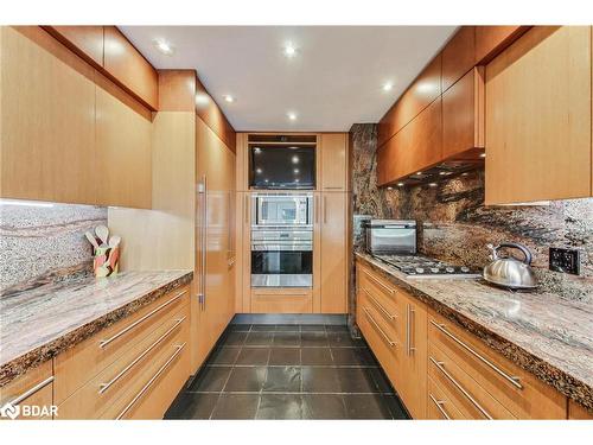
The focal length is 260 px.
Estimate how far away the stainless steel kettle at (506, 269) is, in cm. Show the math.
Edges: (482, 276), (535, 276)
True span ≈ 27.1 cm
Apparent span = 535 - 482 = 53 px
Distance = focal length * true span / apparent span = 260 * 27.1 / 53 = 132.9 cm
